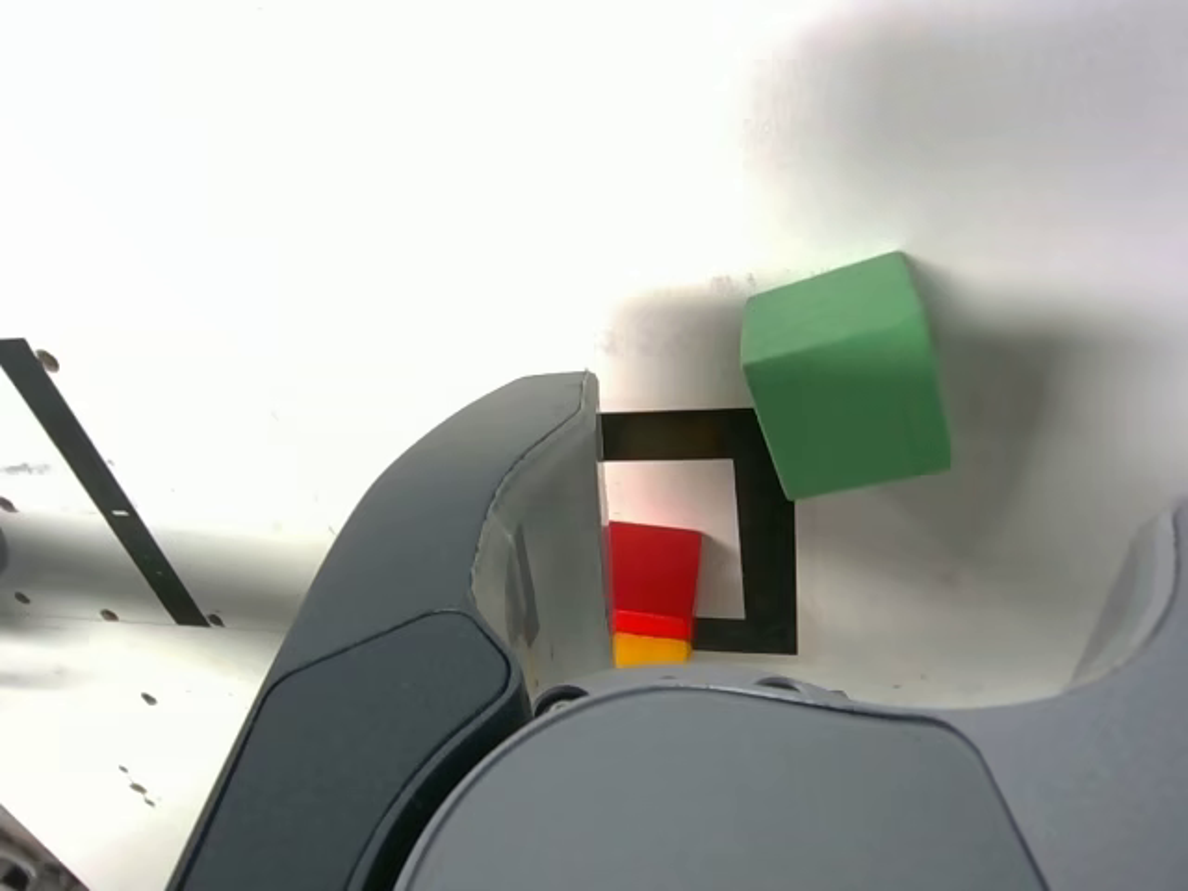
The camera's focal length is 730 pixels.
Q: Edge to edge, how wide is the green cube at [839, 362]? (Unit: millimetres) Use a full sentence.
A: Edge to edge, the green cube at [839, 362] spans 39mm.
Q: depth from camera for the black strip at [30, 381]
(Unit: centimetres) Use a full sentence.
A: Relative to the camera, the black strip at [30, 381] sits at a depth of 27.5cm.
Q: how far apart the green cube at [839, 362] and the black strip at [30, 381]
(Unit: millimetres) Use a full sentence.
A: In the real scene, the green cube at [839, 362] and the black strip at [30, 381] are separated by 293mm, point to point.
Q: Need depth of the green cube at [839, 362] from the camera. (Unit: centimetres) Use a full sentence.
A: The camera is separated from the green cube at [839, 362] by 15.8cm.
